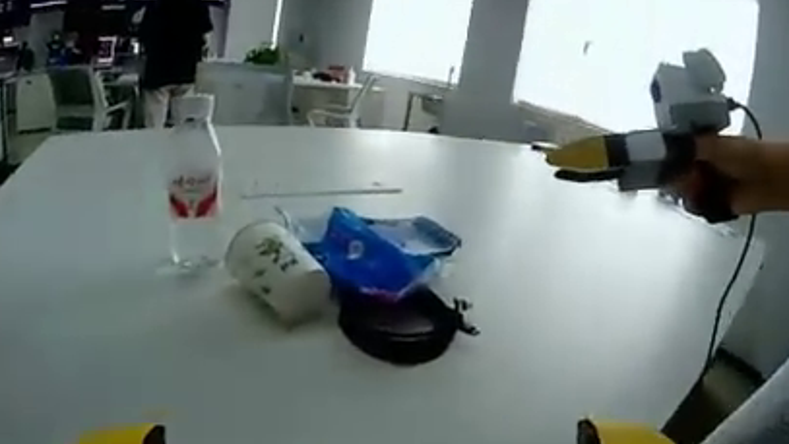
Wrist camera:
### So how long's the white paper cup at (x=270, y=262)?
about 4.0 in

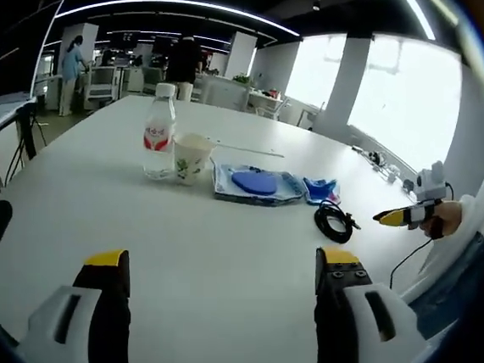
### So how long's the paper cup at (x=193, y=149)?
about 3.7 in

